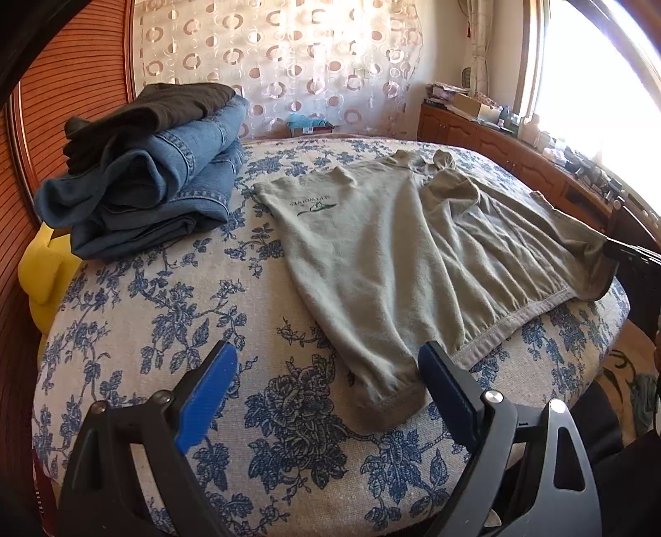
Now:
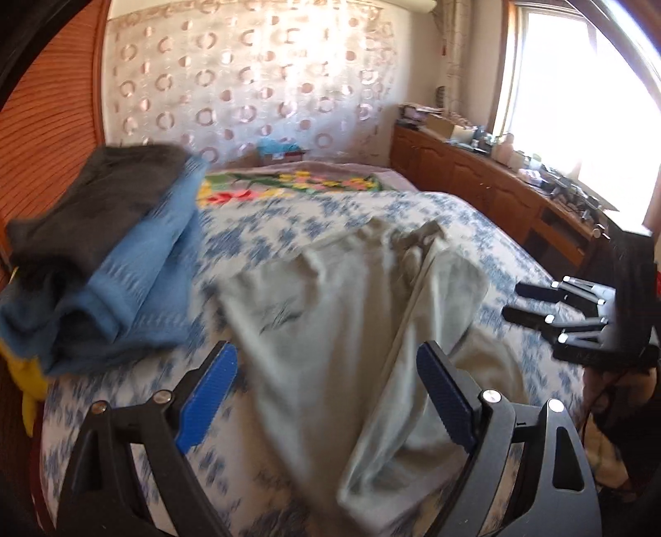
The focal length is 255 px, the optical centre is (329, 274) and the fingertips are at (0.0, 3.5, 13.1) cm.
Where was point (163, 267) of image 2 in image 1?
[211, 161]
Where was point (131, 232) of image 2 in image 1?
[189, 124]
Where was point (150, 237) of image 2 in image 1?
[204, 129]
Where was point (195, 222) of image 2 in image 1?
[238, 145]
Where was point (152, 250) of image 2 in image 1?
[205, 138]
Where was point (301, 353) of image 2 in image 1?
[335, 229]
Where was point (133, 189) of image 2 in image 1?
[193, 95]
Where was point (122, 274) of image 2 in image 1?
[179, 144]
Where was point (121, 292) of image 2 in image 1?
[177, 155]
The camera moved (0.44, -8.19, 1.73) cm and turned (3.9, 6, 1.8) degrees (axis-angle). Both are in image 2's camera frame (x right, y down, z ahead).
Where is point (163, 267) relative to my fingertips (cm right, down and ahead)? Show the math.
In image 1: (211, 161)
Lens distortion: too large to triangulate
Depth ~ 18.4 cm
Right of the camera ~ -14.2 cm
Down from the camera ~ -0.6 cm
Offset = (right, down, depth) - fingertips = (-14.2, -0.6, 18.4) - (0.0, 3.5, 13.1) = (-14.2, -4.1, 5.3) cm
Is that point where the fingertips would close? no
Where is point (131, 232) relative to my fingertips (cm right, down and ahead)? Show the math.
In image 1: (189, 124)
Lens distortion: too large to triangulate
Depth ~ 13.9 cm
Right of the camera ~ -14.1 cm
Down from the camera ~ -3.0 cm
Offset = (right, down, depth) - fingertips = (-14.1, -3.0, 13.9) - (0.0, 3.5, 13.1) = (-14.1, -6.5, 0.8) cm
Is that point where the fingertips would close? no
